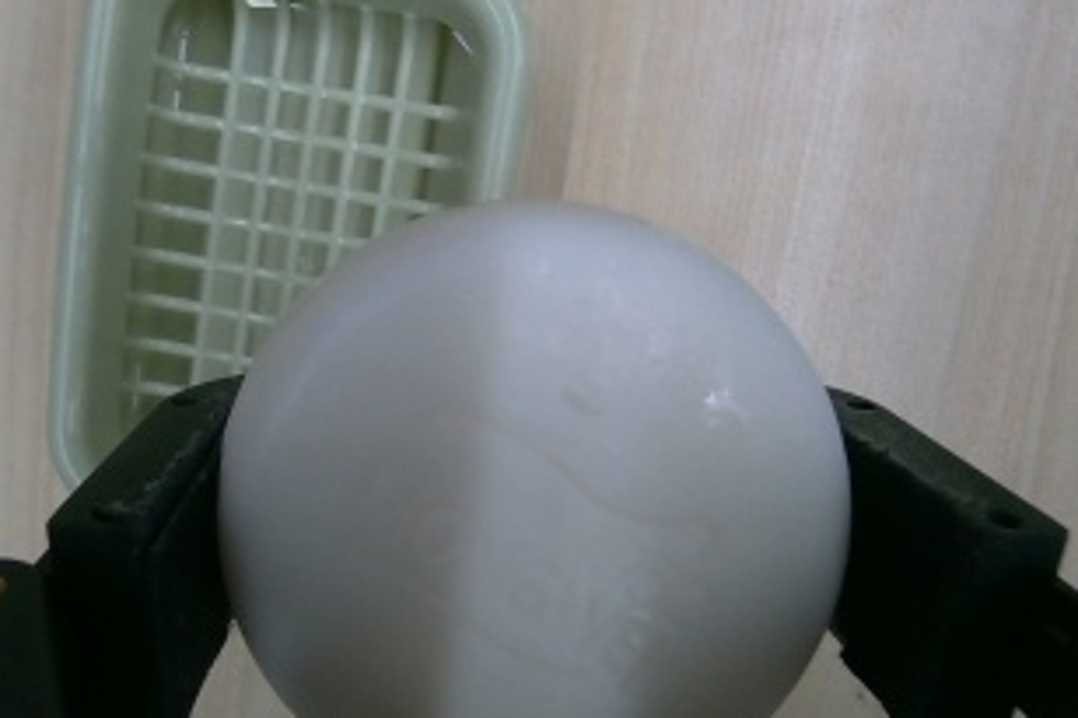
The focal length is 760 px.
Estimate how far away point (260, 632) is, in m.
0.08
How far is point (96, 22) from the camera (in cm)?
14.1
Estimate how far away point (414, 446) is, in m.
0.07
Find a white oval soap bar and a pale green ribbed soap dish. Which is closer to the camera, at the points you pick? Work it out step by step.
White oval soap bar: at (533, 464), depth ≈ 6.7 cm
Pale green ribbed soap dish: at (299, 117), depth ≈ 15.8 cm
Compare the depths: 6.7 < 15.8
Closer: white oval soap bar
